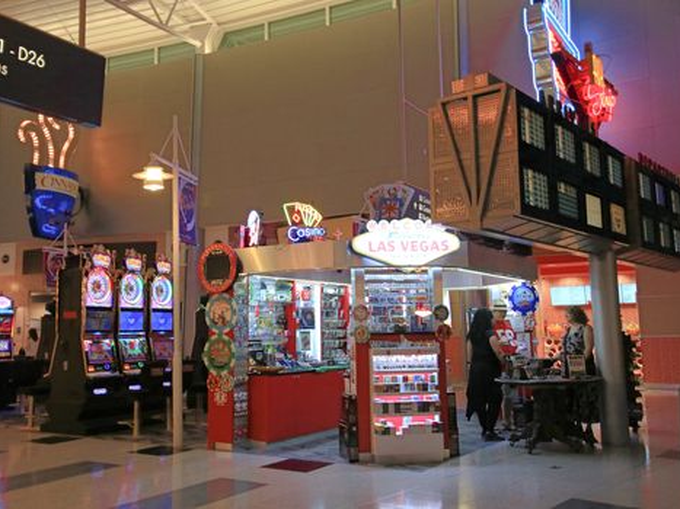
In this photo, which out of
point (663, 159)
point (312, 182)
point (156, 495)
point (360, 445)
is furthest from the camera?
point (312, 182)

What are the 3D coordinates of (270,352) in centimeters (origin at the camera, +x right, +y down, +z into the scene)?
(-93, 130, 898)

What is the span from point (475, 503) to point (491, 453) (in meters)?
2.38

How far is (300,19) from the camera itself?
55.0ft

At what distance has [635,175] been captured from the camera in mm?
8274

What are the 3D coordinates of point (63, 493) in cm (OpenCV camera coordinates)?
(-240, 208, 579)

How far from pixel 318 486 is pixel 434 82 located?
10469 millimetres

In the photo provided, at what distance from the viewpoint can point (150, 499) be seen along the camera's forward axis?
219 inches

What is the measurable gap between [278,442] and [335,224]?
20.2ft

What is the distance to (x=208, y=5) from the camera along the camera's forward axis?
1641 cm

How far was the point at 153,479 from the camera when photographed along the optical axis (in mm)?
6362

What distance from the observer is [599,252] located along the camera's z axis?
8.38 meters

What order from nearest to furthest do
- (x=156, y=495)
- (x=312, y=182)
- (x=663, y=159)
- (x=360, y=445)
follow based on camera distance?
1. (x=156, y=495)
2. (x=360, y=445)
3. (x=663, y=159)
4. (x=312, y=182)

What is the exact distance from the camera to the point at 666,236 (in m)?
8.98

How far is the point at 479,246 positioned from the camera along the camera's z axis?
8.48 meters

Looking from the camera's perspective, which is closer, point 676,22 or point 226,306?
point 226,306

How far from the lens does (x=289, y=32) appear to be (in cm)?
1684

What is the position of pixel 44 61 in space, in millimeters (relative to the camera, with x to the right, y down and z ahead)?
(-2288, -1494, 5158)

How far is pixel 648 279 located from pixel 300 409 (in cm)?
814

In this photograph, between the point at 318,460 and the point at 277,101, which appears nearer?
the point at 318,460

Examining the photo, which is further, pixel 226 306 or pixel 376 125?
pixel 376 125

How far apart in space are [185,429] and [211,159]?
8.53 metres

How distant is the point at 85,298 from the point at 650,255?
24.9 feet
